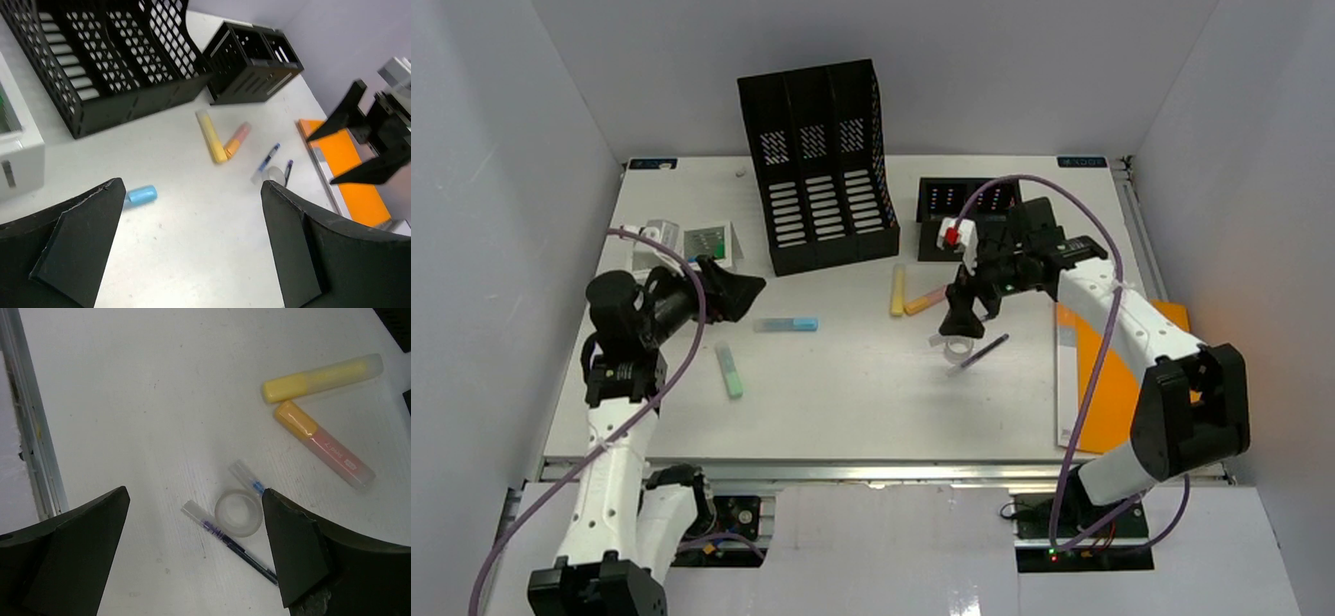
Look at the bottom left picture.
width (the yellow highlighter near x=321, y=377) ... 2cm
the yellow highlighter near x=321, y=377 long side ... 12cm
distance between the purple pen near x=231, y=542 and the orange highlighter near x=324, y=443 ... 14cm
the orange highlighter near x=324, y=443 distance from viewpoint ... 25cm
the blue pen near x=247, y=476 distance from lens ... 28cm
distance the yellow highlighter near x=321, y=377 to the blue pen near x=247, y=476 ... 13cm
